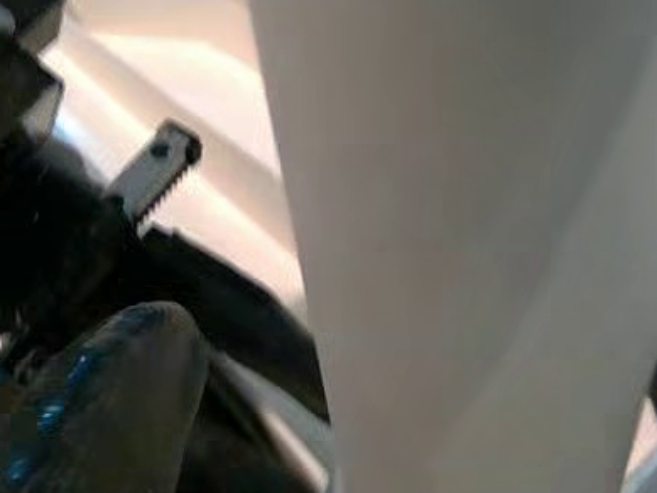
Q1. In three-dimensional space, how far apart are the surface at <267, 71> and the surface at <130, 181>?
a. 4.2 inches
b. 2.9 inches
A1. a. 4.2 inches

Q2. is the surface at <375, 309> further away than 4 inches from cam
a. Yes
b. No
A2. b. No

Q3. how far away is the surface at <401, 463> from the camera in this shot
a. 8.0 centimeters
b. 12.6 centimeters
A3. a. 8.0 centimeters

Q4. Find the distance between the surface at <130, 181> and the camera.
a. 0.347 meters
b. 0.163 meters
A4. b. 0.163 meters

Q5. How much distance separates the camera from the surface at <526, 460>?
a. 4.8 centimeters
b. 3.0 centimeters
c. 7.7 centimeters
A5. c. 7.7 centimeters

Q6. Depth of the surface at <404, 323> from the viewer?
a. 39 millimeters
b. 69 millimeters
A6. b. 69 millimeters

